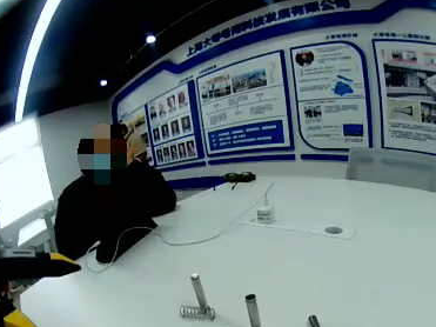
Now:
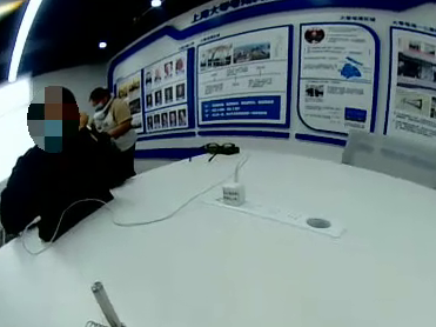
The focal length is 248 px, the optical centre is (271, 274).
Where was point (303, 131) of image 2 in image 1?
[308, 151]
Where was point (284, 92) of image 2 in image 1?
[285, 116]
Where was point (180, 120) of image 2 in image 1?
[189, 151]
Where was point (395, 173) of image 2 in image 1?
[394, 181]
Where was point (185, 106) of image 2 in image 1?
[192, 137]
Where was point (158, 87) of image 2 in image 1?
[163, 121]
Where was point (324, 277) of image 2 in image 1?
[344, 263]
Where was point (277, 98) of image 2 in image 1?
[279, 122]
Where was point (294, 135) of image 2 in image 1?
[300, 156]
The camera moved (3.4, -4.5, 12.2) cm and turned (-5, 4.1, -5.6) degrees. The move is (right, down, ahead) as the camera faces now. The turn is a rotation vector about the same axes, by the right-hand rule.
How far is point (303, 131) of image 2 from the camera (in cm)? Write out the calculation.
Same point in image 1: (308, 151)
Lens distortion: too large to triangulate
Depth by eye ~ 192.8 cm
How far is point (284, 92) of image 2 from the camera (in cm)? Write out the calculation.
Same point in image 1: (285, 116)
Lens distortion: too large to triangulate
Depth by eye ~ 177.8 cm
